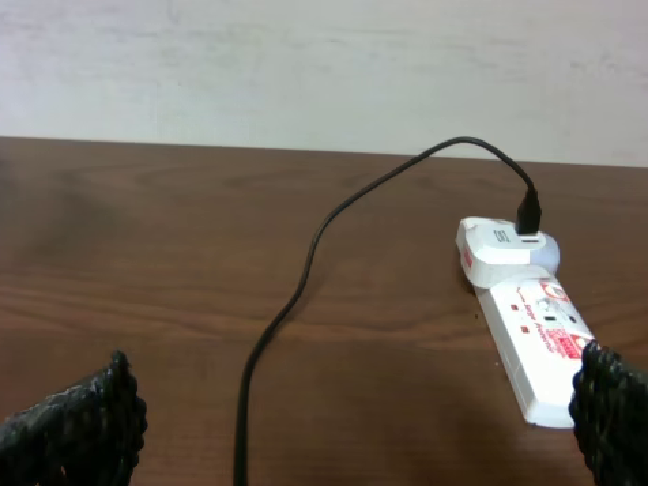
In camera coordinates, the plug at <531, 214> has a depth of 32 cm.
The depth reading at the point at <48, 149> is 60 cm.
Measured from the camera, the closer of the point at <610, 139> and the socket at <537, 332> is the socket at <537, 332>.
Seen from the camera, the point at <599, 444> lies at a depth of 8 cm.
